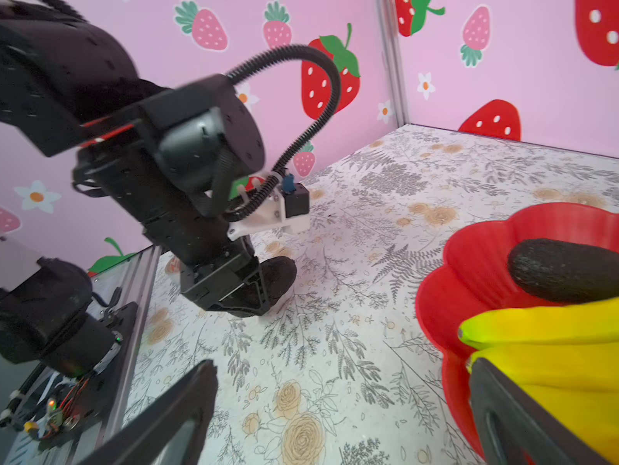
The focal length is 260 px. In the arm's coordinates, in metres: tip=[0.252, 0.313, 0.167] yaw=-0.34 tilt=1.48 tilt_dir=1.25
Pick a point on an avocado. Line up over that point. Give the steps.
Avocado: pixel (563, 272)
Spot straight below the gripper: below the image
Offset right in the image ~ 0.167 m
Offset up in the image ~ 0.111 m
Image right, in the arm's axes = (cos(yaw), sin(yaw)) = (cos(-0.34), sin(-0.34)) = (0.943, -0.333)
Image up, in the arm's axes = (-sin(yaw), cos(yaw)) = (0.333, 0.943)
Move = offset right * image right + offset up * image up = 0.167 * (0.943, -0.333) + 0.111 * (0.333, 0.943) = (0.194, 0.049) m
New position = tip + move = (0.252, 0.313) + (0.194, 0.049) = (0.446, 0.362) m
Length of the move = sqrt(0.194**2 + 0.049**2) = 0.200 m
Already lined up (within 0.02 m)? 0.200 >= 0.02, so no
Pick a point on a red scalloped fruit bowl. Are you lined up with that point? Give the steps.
Red scalloped fruit bowl: pixel (481, 289)
Spot straight below the gripper: below the image
Offset right in the image ~ 0.109 m
Offset up in the image ~ 0.133 m
Image right, in the arm's axes = (cos(yaw), sin(yaw)) = (cos(-0.34), sin(-0.34)) = (0.943, -0.333)
Image up, in the arm's axes = (-sin(yaw), cos(yaw)) = (0.333, 0.943)
Move = offset right * image right + offset up * image up = 0.109 * (0.943, -0.333) + 0.133 * (0.333, 0.943) = (0.147, 0.089) m
New position = tip + move = (0.252, 0.313) + (0.147, 0.089) = (0.399, 0.402) m
Length of the move = sqrt(0.147**2 + 0.089**2) = 0.172 m
Lined up (within 0.02 m)? 0.172 >= 0.02, so no
